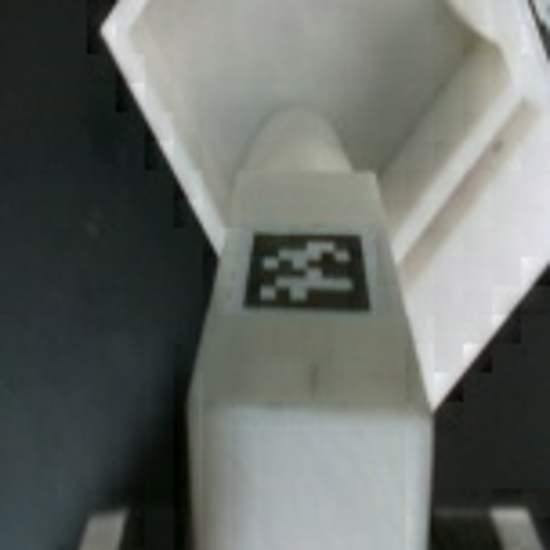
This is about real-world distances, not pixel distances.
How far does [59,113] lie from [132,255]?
0.030m

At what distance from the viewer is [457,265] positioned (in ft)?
0.473

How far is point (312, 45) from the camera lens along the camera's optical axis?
158 mm

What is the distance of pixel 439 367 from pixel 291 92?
5.8 cm

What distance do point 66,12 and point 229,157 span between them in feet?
0.160

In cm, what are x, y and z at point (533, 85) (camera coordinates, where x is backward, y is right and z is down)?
(-12.6, 5.7, -2.3)

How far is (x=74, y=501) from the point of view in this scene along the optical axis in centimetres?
18.3

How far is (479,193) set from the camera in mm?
141

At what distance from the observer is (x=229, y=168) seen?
163 mm

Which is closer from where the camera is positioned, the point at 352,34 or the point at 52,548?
the point at 352,34

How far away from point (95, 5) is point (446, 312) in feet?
0.338

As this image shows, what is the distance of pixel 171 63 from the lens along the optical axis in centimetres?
15.6

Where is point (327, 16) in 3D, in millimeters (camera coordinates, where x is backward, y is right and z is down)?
(-157, 14, -40)

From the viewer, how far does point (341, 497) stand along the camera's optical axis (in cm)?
7.1

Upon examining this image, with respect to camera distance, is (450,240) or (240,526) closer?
(240,526)

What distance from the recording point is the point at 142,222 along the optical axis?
0.166 meters

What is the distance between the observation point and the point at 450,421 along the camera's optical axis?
189 mm

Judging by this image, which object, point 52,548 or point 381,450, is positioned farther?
point 52,548

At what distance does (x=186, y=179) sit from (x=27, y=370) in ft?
0.236

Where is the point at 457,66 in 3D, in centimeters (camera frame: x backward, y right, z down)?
(-16.3, 5.2, -3.3)

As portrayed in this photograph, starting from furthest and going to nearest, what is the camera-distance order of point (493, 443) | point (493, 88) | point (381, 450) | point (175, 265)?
point (493, 443) → point (175, 265) → point (493, 88) → point (381, 450)

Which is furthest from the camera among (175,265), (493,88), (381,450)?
(175,265)
